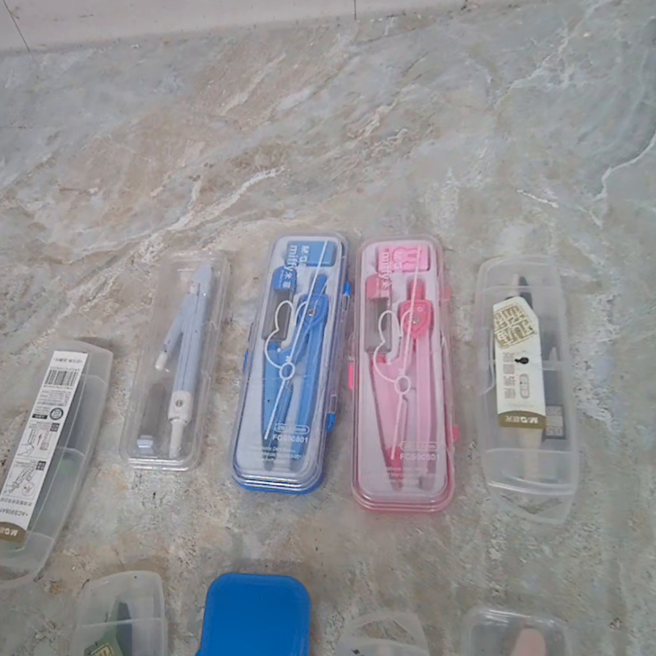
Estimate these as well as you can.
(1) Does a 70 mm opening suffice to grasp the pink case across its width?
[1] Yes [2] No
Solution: [1] Yes
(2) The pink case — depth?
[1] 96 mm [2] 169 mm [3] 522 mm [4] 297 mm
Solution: [4] 297 mm
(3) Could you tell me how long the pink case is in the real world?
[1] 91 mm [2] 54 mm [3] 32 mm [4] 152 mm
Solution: [4] 152 mm
